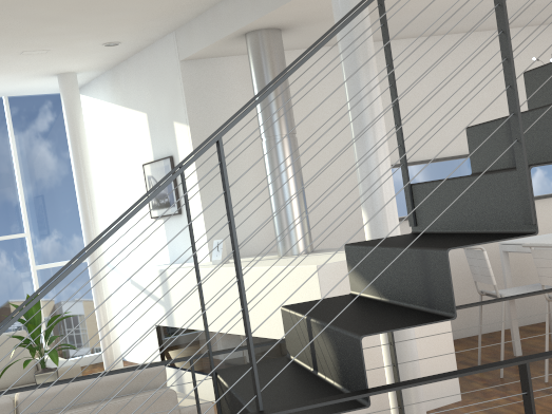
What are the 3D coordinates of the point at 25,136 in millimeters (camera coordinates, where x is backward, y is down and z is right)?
(-8354, -602, -2152)

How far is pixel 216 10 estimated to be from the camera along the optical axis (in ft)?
18.9

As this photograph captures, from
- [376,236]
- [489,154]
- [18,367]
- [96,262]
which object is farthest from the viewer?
[96,262]

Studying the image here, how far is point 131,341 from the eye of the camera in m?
8.08

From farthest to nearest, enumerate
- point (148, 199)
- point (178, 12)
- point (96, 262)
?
point (96, 262) → point (178, 12) → point (148, 199)

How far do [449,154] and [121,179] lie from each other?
2684 mm

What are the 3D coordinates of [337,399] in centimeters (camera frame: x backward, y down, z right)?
(-208, 43, 14)

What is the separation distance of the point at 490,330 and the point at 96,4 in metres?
3.56

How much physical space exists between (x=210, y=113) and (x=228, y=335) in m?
1.63

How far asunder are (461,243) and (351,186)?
4.29 metres

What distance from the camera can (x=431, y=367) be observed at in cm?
475

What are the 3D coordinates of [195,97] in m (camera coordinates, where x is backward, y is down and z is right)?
(-6.39, -0.73, -0.53)

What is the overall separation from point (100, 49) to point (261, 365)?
4.22 metres

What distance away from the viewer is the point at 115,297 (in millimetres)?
8292

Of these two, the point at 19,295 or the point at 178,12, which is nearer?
the point at 178,12

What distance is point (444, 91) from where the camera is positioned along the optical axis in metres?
6.74

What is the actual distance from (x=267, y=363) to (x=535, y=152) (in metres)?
1.06

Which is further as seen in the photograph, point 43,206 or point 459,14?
point 43,206

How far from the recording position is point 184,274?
5.98 metres

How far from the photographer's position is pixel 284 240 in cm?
563

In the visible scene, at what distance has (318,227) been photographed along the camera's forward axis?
653 cm

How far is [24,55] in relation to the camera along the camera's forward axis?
6.56 metres

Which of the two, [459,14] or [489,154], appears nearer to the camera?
[489,154]
